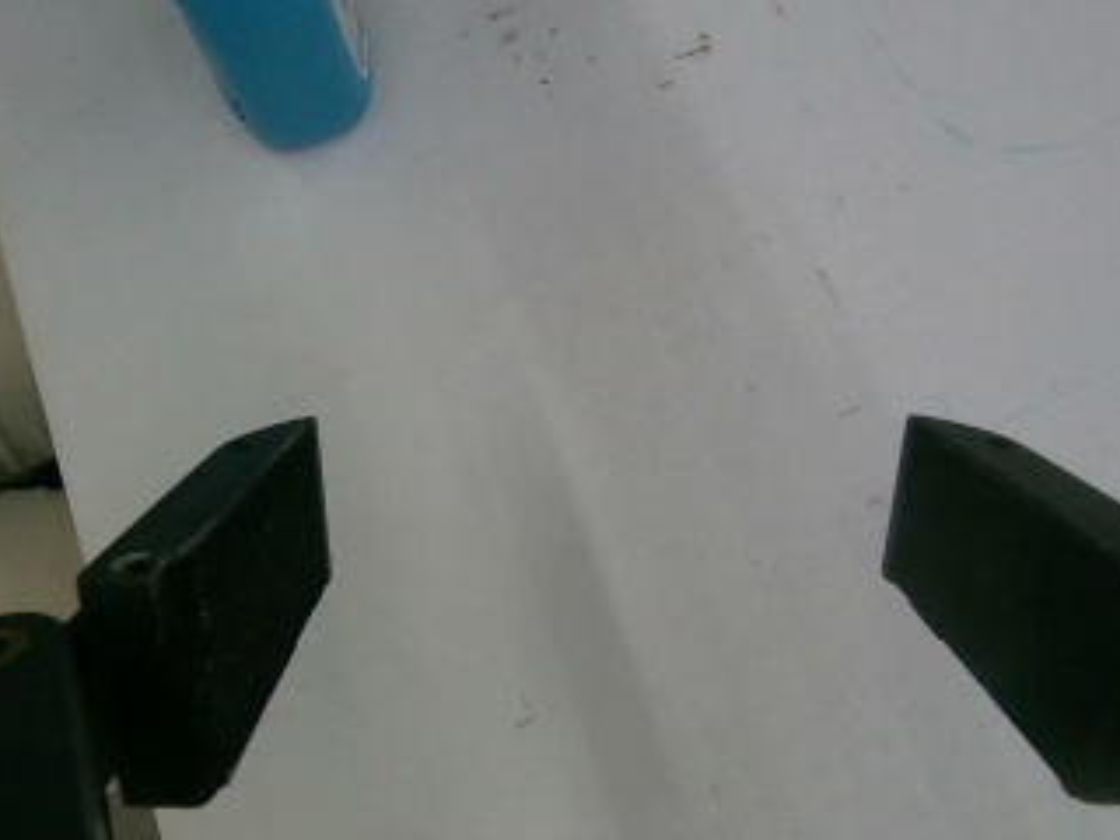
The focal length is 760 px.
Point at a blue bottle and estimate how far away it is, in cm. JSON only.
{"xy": [285, 43], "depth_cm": 20.7}
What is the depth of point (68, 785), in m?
0.050
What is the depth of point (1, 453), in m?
0.388
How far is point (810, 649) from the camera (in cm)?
20.7
